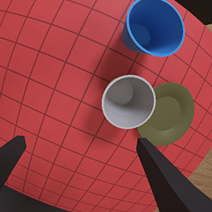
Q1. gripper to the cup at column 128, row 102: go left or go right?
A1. right

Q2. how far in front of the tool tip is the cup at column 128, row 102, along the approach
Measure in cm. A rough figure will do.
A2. 17cm

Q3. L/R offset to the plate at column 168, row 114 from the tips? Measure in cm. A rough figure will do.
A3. right: 17cm

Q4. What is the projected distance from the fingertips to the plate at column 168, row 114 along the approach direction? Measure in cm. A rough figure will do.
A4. 17cm

